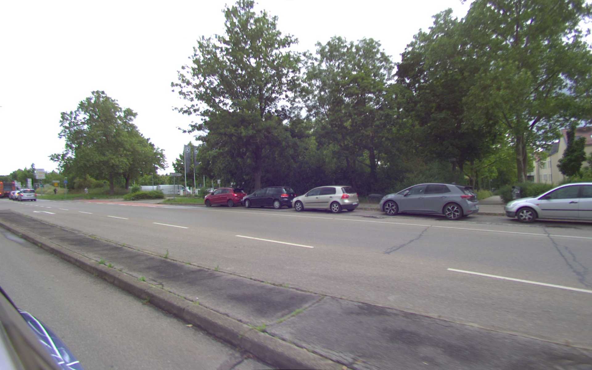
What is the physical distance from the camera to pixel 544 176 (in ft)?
246

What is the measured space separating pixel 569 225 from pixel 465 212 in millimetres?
3200

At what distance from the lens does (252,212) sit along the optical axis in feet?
66.9

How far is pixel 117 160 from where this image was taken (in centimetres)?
4696

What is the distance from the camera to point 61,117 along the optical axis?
4757cm

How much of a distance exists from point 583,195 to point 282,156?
24775mm

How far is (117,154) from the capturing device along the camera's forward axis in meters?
47.4

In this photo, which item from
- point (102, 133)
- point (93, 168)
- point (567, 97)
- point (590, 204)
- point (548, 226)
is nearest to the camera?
point (590, 204)

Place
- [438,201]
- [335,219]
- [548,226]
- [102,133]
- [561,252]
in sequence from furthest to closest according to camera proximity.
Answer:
[102,133] > [335,219] > [438,201] > [548,226] > [561,252]

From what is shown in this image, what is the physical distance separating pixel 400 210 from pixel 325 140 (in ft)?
43.7

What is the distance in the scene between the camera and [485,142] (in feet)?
93.3

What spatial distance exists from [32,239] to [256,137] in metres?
15.8

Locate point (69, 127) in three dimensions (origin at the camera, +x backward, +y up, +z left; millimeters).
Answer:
(-49550, 8801, 35673)

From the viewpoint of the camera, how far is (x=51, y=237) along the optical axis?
31.1ft

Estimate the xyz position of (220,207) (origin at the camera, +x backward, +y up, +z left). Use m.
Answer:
(-23.61, -1.72, 5.42)

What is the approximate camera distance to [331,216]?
15947mm

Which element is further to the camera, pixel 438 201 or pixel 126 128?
pixel 126 128

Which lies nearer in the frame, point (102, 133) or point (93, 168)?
point (102, 133)

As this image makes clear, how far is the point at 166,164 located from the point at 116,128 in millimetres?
9337

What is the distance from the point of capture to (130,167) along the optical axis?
51.2m

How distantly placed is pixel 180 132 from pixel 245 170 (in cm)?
575

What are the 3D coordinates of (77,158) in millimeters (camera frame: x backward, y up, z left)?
(-46717, 3686, 32445)

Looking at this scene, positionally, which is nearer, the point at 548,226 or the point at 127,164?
the point at 548,226
